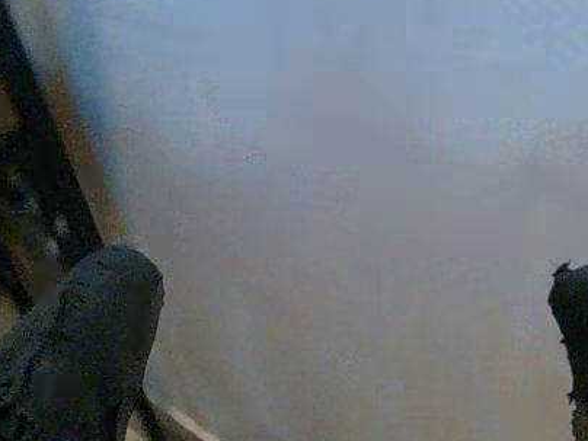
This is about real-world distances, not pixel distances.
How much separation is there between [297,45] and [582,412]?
26.4 cm

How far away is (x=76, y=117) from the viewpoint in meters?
0.522

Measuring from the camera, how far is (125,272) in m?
0.090

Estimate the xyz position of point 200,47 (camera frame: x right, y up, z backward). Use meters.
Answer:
(-0.058, 0.108, -0.371)

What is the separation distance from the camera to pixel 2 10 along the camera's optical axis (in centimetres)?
41.3

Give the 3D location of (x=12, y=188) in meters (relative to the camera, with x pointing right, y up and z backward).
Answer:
(-0.220, 0.025, -0.467)

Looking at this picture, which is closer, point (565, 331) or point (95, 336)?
point (95, 336)

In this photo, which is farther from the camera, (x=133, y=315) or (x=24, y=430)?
(x=133, y=315)

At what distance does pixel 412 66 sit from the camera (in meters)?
0.281

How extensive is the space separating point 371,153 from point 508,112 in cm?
8.7

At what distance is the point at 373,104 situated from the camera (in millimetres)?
309

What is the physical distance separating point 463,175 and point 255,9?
143 millimetres

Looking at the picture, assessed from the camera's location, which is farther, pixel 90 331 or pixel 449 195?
pixel 449 195

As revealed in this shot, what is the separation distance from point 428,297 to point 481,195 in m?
0.095

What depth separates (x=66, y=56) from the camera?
0.472 m

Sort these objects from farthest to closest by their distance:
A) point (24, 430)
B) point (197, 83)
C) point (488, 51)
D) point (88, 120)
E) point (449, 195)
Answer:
1. point (88, 120)
2. point (197, 83)
3. point (449, 195)
4. point (488, 51)
5. point (24, 430)

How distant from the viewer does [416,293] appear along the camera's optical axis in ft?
1.236

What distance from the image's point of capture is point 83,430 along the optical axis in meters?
0.069

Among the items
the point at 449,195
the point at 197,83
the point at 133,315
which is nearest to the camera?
the point at 133,315

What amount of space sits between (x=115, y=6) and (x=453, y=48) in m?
0.244

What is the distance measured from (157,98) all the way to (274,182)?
11.0 centimetres

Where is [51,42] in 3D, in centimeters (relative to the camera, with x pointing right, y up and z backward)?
(-19.1, 14.0, -47.3)

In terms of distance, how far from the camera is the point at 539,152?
0.264 meters
